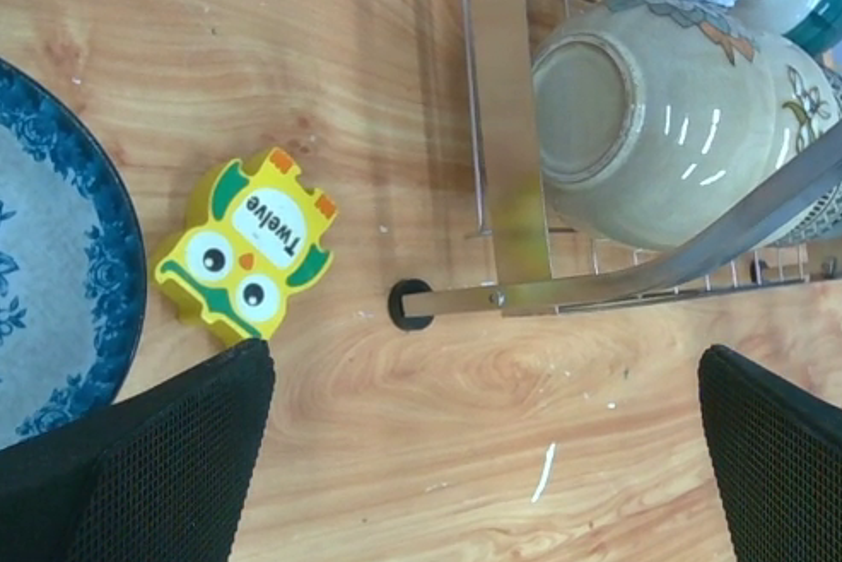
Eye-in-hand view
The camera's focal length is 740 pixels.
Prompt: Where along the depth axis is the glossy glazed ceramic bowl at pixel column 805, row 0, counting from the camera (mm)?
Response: That's 423 millimeters.

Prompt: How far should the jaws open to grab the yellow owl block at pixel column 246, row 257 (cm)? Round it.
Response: I'd estimate 7 centimeters.

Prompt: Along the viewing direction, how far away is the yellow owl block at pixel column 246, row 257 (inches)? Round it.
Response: Close to 10 inches.

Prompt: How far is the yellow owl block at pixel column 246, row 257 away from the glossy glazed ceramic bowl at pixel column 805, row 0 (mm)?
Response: I'd say 348 millimeters.

